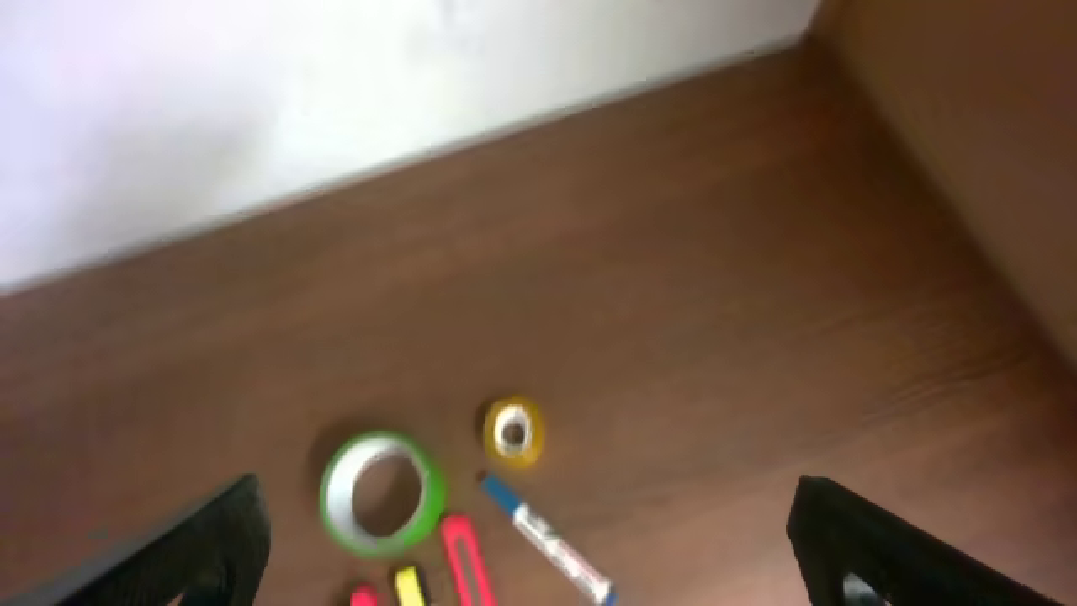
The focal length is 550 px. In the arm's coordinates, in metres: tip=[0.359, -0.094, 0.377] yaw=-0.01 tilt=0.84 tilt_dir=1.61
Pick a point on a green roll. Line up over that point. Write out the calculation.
Green roll: pixel (379, 445)
Where the gripper would land: (561, 529)
Offset right in the picture: about -0.149 m
Offset up in the picture: about 0.064 m
Picture right, in the arm's axes = (cos(yaw), sin(yaw)) = (cos(-0.01), sin(-0.01)) = (1.000, -0.010)
Picture up, in the arm's axes = (-sin(yaw), cos(yaw)) = (0.010, 1.000)
Move = offset right * picture right + offset up * picture up = -0.149 * (1.000, -0.010) + 0.064 * (0.010, 1.000) = (-0.148, 0.065) m
Target = tip + move = (0.359, -0.094) + (-0.148, 0.065) = (0.211, -0.029) m
Distance to move = sqrt((-0.148)^2 + 0.065^2) = 0.162 m
Lined up before moving (within 0.02 m)? 0.162 >= 0.02, so no
